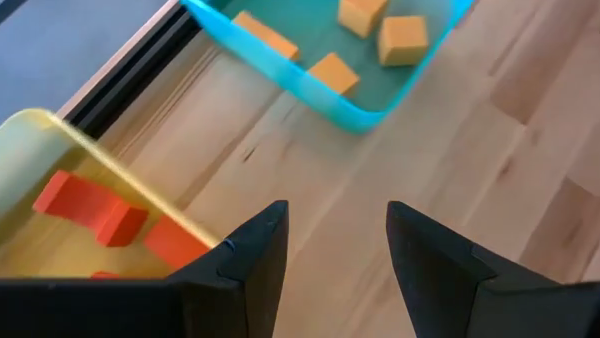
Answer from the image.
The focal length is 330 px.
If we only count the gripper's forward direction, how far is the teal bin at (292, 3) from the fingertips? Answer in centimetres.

22.6

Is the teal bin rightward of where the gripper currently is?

nope

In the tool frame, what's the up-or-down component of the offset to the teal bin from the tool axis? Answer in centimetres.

up 9.0

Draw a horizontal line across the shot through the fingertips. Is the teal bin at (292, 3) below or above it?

above

